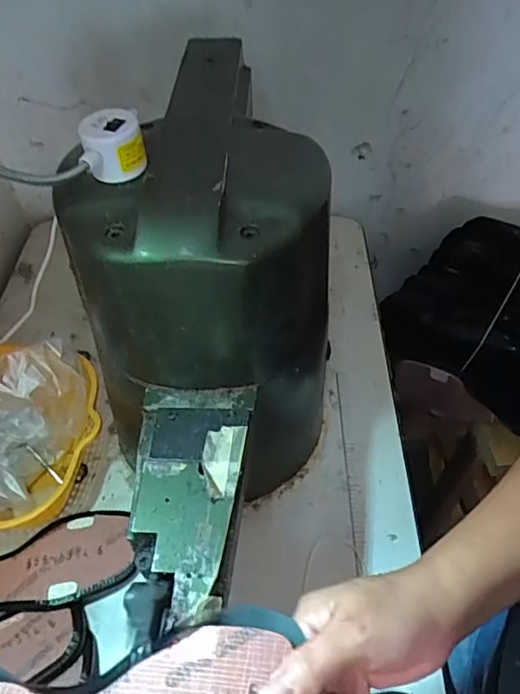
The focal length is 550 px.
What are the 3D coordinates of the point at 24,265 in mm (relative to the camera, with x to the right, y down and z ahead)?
(-339, -117, 795)

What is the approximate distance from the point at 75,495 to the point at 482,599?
40.8cm

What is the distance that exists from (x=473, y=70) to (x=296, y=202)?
47.7 centimetres

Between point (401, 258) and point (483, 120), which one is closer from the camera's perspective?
point (483, 120)

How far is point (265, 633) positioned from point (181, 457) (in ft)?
0.431

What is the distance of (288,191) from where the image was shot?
376 millimetres

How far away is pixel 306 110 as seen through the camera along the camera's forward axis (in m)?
0.844

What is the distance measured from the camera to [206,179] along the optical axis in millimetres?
357

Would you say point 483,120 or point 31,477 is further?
point 483,120

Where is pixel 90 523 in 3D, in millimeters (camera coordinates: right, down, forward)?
(-165, 172, 535)

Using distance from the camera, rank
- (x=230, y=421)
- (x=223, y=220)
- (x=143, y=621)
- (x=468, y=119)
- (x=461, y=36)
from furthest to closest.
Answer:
1. (x=468, y=119)
2. (x=461, y=36)
3. (x=230, y=421)
4. (x=223, y=220)
5. (x=143, y=621)

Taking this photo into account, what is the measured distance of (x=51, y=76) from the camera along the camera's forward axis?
0.677m

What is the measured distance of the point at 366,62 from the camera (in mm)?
659

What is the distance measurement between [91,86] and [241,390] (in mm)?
491

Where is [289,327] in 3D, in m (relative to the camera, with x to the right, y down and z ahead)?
(0.022, -0.015, 0.412)

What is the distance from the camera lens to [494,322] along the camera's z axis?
721 mm

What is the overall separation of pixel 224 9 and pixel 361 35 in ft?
0.595

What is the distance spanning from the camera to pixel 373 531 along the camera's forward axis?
0.545m

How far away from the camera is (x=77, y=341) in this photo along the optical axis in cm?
69.9

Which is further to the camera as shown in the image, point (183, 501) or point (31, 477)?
point (31, 477)

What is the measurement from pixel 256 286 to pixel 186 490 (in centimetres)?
14.6

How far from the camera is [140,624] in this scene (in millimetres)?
309

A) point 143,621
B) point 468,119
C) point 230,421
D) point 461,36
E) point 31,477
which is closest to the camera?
point 143,621
